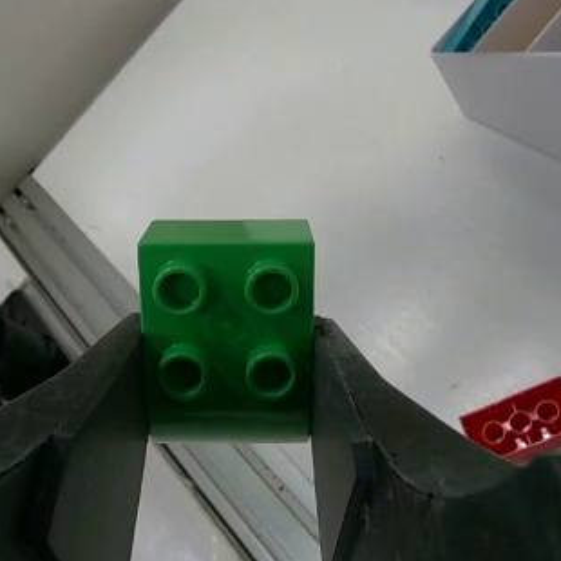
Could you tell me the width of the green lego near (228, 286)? ~3.0 cm
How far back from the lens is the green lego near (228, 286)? ~12.7 cm
